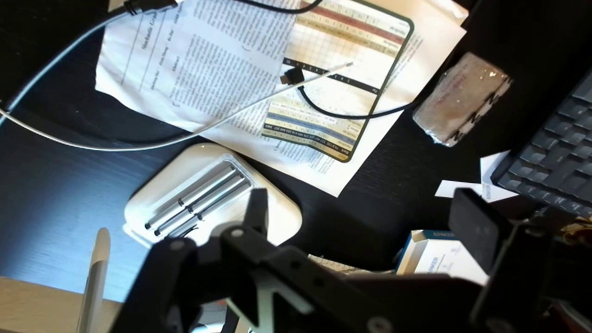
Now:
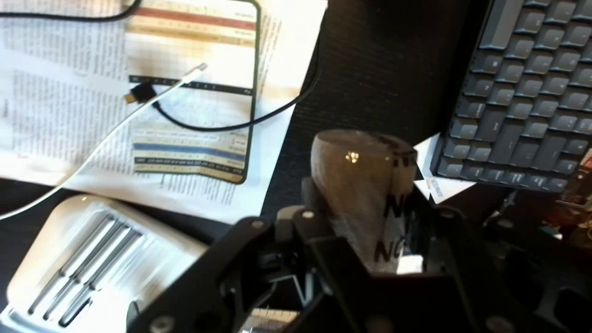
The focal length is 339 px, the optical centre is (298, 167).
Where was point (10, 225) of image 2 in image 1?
[146, 156]
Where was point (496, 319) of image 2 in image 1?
on the gripper
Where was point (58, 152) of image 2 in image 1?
[205, 106]
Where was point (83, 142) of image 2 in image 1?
[227, 102]
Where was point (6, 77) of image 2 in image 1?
[185, 39]
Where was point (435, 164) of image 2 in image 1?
[497, 176]
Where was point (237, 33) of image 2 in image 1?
[385, 42]
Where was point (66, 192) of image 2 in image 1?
[199, 139]
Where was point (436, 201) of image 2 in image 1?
[486, 202]
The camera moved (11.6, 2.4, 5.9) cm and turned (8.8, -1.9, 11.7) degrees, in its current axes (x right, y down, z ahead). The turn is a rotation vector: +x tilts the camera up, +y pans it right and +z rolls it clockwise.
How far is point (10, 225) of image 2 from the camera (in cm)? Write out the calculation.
Same point in image 1: (146, 156)
Lens distortion: small
With the camera's turn undone = (146, 156) rotated by (-8.8, 1.9, -11.7) degrees = (164, 238)
Disparity in x = 164 - 10 = 154 px
Pixels from centre = 164 - 298 = -134 px
Depth = (focal length * move right - pixels from centre * move ahead) / disparity = (339 * 11.6 - (-134) * 5.9) / 154 = (3932.4 - (-790.6)) / 154 = 4723 / 154 = 30.7 cm
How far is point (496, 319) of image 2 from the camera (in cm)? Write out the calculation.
Same point in image 1: it moves with the camera, so can't triangulate
Estimated depth ≈ 7.1 cm
